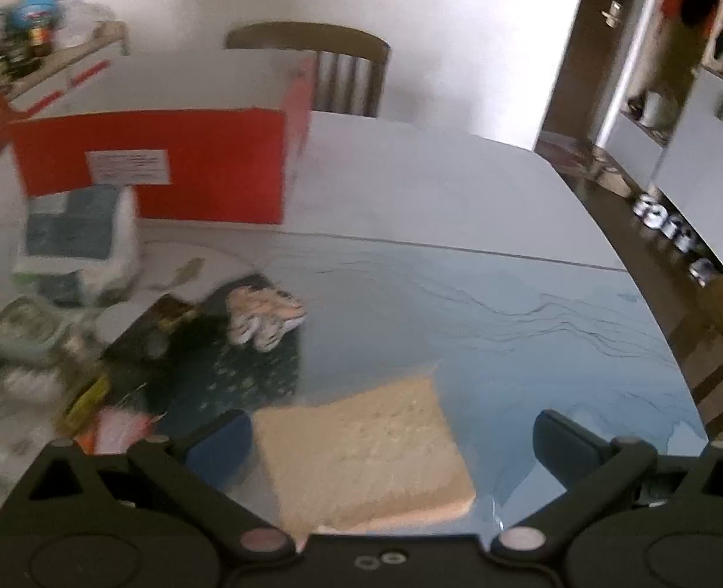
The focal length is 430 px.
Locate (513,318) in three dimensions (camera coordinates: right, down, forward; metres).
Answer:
(0.118, 0.019, 0.327)

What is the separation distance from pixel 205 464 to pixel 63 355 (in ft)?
0.620

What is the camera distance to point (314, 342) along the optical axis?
29.0cm

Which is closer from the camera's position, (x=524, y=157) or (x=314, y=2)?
(x=524, y=157)

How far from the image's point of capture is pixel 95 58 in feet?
2.910

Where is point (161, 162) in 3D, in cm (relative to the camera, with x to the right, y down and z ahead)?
(-16.8, -11.0, 32.9)

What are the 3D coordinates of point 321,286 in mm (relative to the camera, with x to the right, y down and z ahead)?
(-30, -6, 330)

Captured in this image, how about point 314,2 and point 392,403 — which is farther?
point 314,2

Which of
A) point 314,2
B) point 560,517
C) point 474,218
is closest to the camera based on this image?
point 560,517

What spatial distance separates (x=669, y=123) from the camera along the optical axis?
6.837 ft

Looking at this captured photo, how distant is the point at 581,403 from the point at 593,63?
9.939 feet

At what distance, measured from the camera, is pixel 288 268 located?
13.41 inches

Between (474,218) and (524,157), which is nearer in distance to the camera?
(474,218)

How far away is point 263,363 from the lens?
0.273 m

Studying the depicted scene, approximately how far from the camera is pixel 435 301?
331 millimetres

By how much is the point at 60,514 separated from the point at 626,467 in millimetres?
103

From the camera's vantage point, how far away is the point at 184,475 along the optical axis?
0.241ft

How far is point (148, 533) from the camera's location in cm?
5.3

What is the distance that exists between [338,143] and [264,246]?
21.9cm

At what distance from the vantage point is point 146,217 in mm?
372

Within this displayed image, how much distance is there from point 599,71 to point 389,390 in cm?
313.7

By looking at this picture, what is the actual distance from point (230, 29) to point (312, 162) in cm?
88.7

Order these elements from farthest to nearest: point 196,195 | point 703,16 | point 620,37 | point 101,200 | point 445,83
1. point 620,37
2. point 703,16
3. point 445,83
4. point 196,195
5. point 101,200
